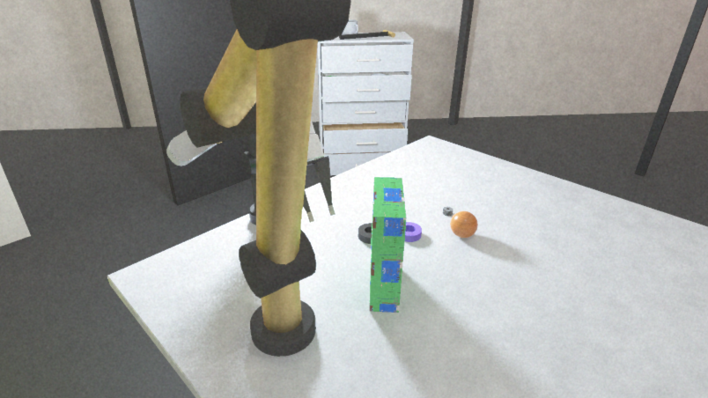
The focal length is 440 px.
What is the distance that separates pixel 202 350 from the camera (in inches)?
31.41

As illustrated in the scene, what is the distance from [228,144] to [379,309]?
6.165 feet

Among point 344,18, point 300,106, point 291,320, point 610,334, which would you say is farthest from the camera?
point 610,334

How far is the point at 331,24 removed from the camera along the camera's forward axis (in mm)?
481

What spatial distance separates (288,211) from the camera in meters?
0.640

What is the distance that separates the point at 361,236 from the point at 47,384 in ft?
3.928

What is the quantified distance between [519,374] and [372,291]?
11.36 inches

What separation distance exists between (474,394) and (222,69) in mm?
634

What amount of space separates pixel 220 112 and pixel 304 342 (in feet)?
1.393

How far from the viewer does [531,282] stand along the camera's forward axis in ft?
3.199

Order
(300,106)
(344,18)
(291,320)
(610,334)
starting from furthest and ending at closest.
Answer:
(610,334) > (291,320) > (300,106) > (344,18)

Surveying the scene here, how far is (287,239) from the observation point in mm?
677

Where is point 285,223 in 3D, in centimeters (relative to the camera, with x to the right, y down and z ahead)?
(-10.1, 3.6, 65.3)

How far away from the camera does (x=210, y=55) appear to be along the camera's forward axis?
2.243 metres

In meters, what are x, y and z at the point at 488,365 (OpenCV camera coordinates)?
(0.233, 0.290, 0.781)

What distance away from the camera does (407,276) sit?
98.6 cm

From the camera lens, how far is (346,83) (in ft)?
8.020

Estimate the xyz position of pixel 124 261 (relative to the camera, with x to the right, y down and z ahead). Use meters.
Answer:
(-1.048, 0.284, 1.998)

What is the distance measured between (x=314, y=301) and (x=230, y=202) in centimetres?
167.6

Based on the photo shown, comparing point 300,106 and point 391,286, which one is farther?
point 391,286

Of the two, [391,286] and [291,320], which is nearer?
[291,320]

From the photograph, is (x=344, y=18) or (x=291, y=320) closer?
(x=344, y=18)

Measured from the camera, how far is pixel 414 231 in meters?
1.106
